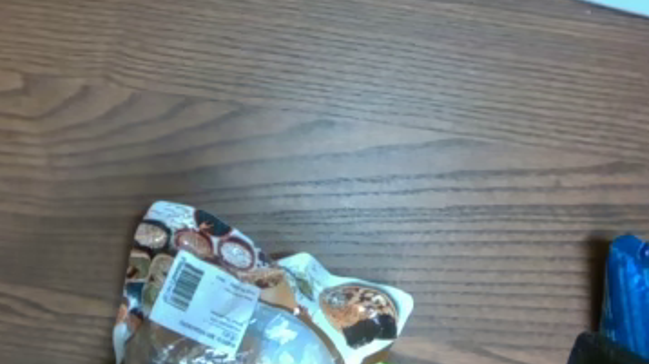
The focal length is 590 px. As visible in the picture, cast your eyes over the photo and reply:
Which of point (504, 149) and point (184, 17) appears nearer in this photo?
point (184, 17)

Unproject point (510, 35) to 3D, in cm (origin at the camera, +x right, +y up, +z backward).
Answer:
(11.2, 9.0, -37.3)

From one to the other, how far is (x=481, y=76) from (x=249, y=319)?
20.0 centimetres

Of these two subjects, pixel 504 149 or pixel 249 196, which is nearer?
pixel 249 196

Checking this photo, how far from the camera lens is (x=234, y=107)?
347 mm

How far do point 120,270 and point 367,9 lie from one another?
0.704ft

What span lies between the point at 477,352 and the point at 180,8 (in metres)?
0.269

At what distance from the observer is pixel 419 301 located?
357mm

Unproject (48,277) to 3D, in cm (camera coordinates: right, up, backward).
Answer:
(-16.0, -5.6, -32.5)

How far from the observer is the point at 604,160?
14.88 inches

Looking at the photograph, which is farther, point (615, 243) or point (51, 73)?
point (615, 243)

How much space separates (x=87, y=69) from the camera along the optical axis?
33.5cm

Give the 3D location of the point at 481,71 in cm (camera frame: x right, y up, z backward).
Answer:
(9.3, 6.7, -37.0)

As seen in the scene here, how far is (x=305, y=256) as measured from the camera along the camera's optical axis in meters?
0.320

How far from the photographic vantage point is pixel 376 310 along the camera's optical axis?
324 millimetres

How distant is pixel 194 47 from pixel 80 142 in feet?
0.289

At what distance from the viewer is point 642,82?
38.4 cm

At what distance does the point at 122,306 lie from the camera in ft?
0.999

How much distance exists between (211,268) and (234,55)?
0.129 meters

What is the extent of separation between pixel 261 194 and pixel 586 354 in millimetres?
266

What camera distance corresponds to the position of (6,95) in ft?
1.071
